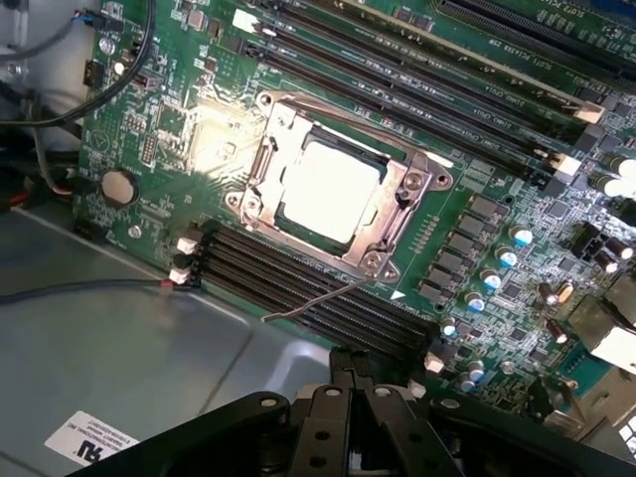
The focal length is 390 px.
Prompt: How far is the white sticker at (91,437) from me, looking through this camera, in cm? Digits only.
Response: 14.4

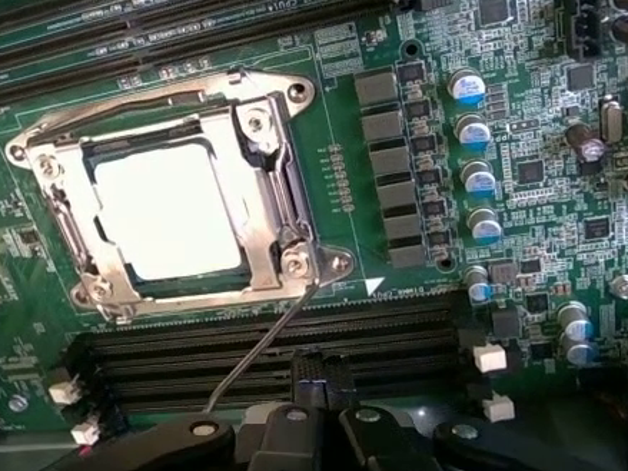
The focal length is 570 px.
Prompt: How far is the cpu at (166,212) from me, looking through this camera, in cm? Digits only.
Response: 16.9

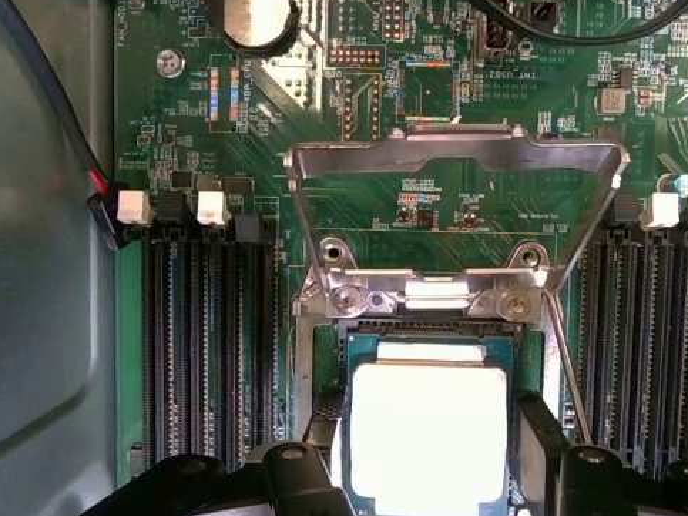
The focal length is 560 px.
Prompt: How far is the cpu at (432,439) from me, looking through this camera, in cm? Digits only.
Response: 15.4

